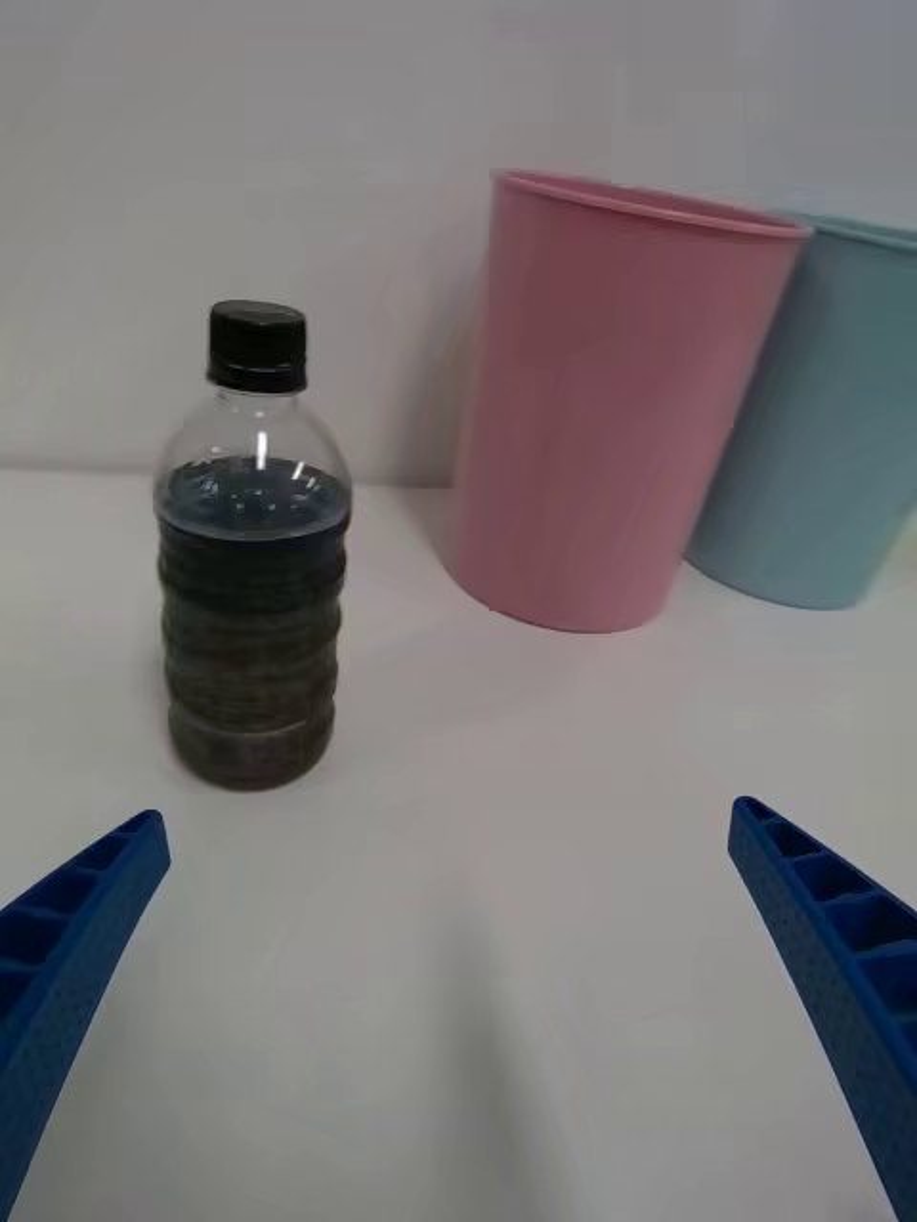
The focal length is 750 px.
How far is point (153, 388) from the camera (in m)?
0.50
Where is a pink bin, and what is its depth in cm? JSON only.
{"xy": [610, 401], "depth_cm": 36.2}
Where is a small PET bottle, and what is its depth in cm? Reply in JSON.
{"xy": [255, 556], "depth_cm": 24.4}
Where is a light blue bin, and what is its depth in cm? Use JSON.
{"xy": [824, 421], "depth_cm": 43.3}
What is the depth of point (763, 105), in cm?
46.8
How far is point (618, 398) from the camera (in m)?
0.36
